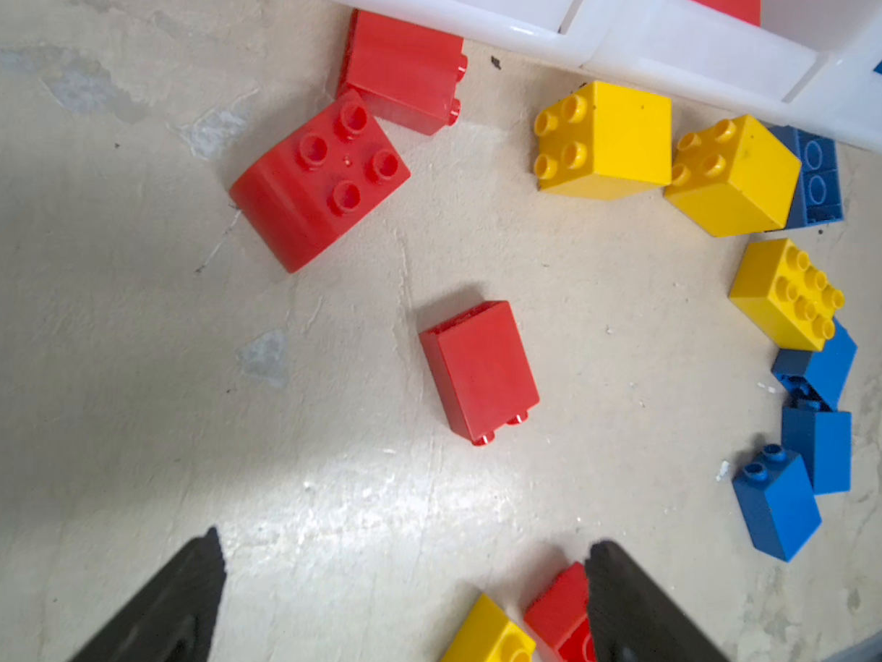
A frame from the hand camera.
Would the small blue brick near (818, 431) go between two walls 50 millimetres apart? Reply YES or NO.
YES
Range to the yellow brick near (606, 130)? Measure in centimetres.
17.4 centimetres
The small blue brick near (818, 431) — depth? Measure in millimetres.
239 millimetres
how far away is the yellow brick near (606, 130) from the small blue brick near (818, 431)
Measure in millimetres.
188 millimetres
